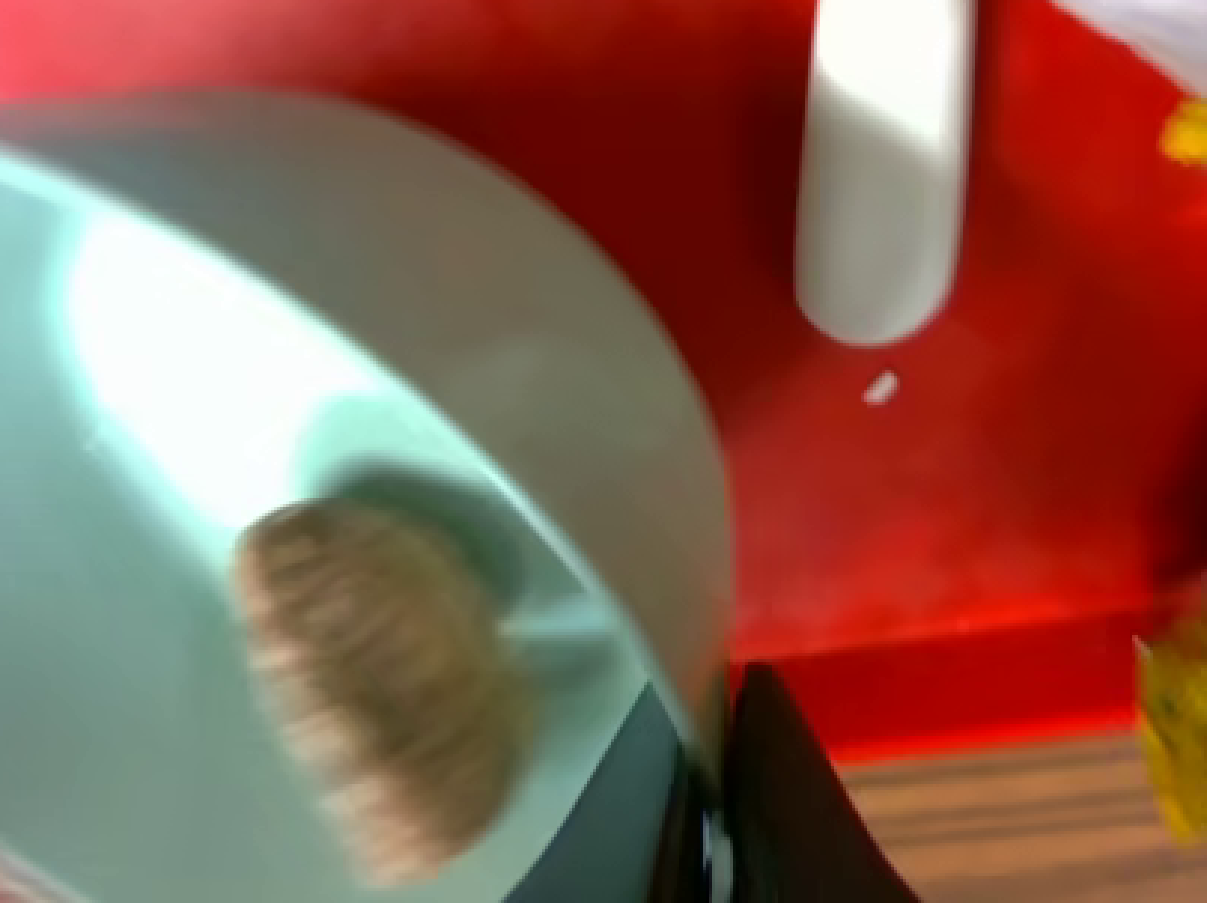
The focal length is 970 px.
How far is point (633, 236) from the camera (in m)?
0.135
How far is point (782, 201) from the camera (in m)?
0.133
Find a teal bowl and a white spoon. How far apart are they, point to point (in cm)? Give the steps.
Teal bowl: at (129, 427), depth ≈ 12.5 cm
White spoon: at (889, 84), depth ≈ 11.5 cm
Difference across the image ≈ 10.6 cm
Depth difference = 12.5 - 11.5 = 1.0 cm
Total distance = √(difference across the image² + depth difference²) = √(10.6² + 1.0²) = 10.6 cm
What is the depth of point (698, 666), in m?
0.082
